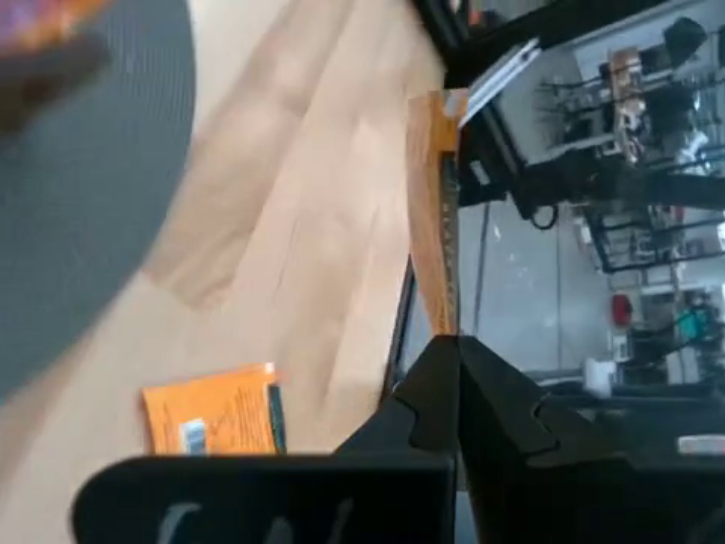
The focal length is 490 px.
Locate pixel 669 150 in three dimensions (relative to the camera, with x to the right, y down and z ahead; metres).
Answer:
(3.039, -1.207, 4.537)

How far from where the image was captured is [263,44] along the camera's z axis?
315 mm

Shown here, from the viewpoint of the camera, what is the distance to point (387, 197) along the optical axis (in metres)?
0.41

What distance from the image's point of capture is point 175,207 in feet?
0.79

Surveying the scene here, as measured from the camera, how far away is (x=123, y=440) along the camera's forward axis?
0.20 metres

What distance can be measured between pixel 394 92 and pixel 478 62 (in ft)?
0.53

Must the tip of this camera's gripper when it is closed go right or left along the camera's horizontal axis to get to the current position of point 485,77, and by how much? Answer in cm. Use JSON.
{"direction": "right", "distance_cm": 11.7}

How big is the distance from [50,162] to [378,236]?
0.23 metres

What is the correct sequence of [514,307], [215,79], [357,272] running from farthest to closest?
1. [514,307]
2. [357,272]
3. [215,79]

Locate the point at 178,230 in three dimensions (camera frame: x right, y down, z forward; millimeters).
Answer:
(-86, -20, 240)

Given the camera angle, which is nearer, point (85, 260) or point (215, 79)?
point (85, 260)

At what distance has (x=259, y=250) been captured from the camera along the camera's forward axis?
0.919 ft

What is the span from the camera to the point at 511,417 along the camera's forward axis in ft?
0.22

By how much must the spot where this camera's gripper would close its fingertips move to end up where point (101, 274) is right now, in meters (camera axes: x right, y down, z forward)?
(-0.125, -0.019, 0.098)

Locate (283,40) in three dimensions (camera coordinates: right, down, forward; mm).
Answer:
(-52, -154, 332)

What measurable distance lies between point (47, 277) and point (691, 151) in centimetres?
551.2

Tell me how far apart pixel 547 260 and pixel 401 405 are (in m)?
4.39

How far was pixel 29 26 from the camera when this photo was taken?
0.15m

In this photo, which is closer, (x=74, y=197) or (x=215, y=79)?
(x=74, y=197)

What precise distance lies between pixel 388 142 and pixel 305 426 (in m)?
0.25

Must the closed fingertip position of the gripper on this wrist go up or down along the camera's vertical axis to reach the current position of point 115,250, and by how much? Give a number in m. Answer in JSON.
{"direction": "up", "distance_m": 0.029}

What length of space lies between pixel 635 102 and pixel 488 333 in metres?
3.40

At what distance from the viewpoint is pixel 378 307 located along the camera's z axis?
14.64 inches

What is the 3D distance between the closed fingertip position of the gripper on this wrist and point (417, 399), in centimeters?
3.7

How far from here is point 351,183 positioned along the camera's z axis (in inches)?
14.54

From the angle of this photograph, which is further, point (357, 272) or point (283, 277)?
point (357, 272)

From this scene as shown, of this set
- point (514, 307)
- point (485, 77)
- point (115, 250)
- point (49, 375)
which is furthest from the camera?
point (514, 307)
